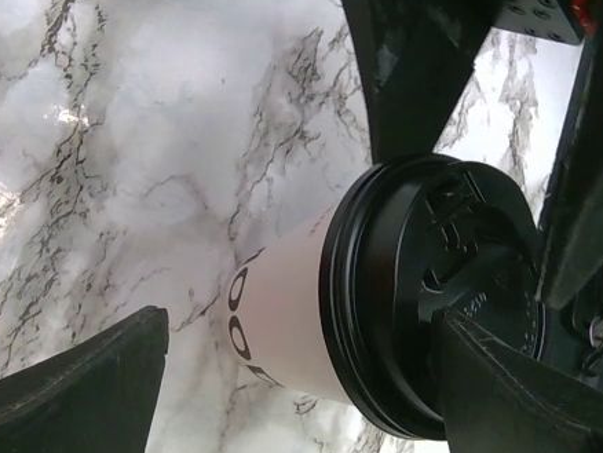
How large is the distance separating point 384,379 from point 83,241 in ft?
0.459

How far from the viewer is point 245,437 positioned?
239 mm

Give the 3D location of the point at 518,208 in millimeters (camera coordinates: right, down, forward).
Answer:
(69, -6, 170)

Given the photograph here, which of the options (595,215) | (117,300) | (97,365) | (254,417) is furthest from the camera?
(254,417)

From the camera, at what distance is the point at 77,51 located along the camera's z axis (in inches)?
9.25

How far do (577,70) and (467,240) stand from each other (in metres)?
0.374

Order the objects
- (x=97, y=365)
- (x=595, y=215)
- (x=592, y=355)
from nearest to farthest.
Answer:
1. (x=97, y=365)
2. (x=595, y=215)
3. (x=592, y=355)

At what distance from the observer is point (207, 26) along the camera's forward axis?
0.889 feet

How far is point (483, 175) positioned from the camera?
0.536 ft

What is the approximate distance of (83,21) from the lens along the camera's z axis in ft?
0.783

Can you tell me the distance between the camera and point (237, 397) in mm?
241

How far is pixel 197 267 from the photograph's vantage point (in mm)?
243

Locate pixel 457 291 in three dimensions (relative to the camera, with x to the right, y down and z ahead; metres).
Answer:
(0.045, 0.019, 0.152)

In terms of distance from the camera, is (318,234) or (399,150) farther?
(399,150)

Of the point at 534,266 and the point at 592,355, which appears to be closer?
the point at 534,266

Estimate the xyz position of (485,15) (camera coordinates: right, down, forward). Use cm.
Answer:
(6.8, -7.8, 20.1)

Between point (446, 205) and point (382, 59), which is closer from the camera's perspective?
point (446, 205)

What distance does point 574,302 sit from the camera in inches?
14.83

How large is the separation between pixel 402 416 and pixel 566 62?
406 millimetres

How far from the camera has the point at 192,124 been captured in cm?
25.6

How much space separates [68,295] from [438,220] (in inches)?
5.80

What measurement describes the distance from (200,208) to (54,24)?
9.7 cm

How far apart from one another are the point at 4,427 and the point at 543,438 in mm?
75
